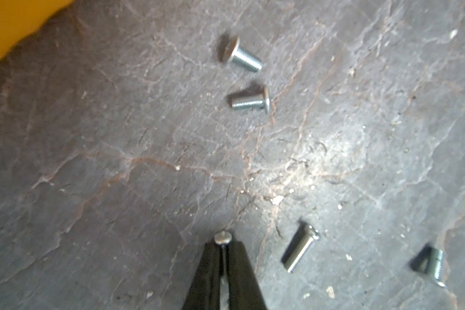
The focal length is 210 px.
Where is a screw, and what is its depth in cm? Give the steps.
Pixel: (311, 234)
Opposite edges: (284, 265), (314, 228)
Apparent size = sqrt((314 - 284)^2 + (265 - 228)^2) = 48 px
Actual size: about 2.3 cm
Depth = focal length * actual size / apparent size = 210 * 2.3 / 48 = 10.1 cm
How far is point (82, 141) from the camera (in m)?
0.086
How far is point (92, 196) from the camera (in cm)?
8.9
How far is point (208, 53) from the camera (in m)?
0.087
